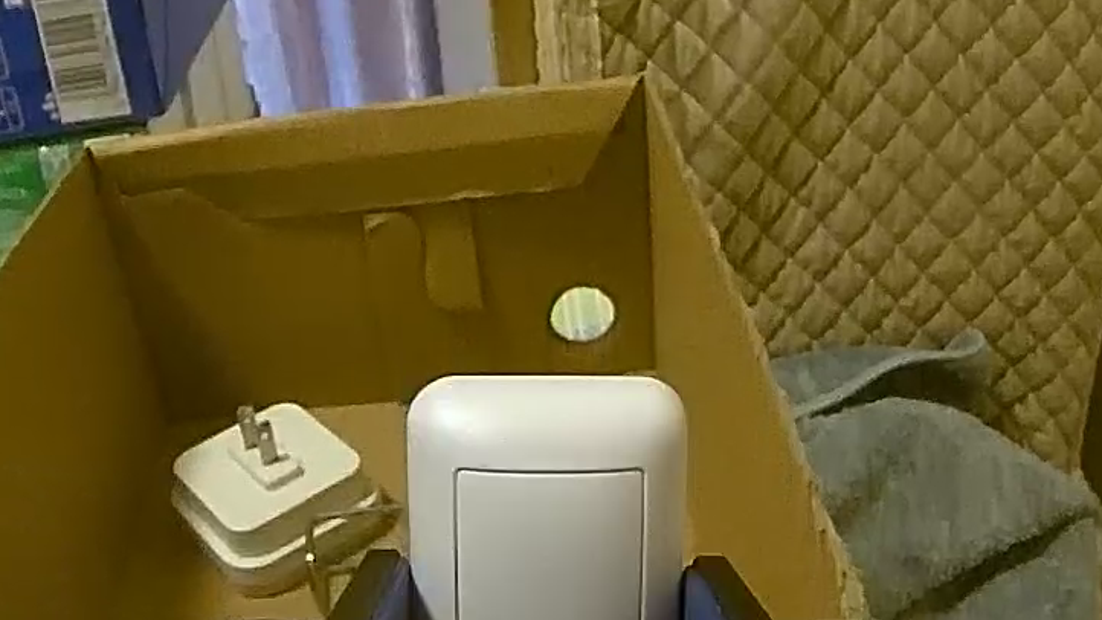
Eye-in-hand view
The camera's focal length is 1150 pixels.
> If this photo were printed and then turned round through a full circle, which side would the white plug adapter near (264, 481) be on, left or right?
left
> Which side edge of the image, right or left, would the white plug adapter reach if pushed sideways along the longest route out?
right
